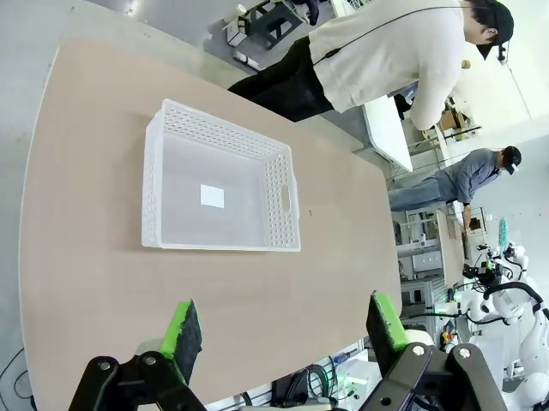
From the lens, the surface at (514,186) is about 2.96 meters away.
From the lens, the surface at (191,253) is about 0.47 meters away.
From the lens, the surface at (166,28) is about 1.54 meters away.
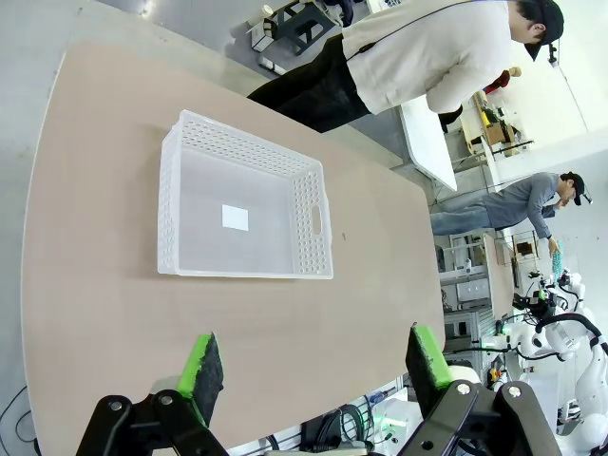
From the lens, the surface at (559,161) is about 2.82 meters away.
From the lens, the surface at (499,258) is about 2.16 meters away.
From the lens, the surface at (370,304) is about 0.76 meters away.
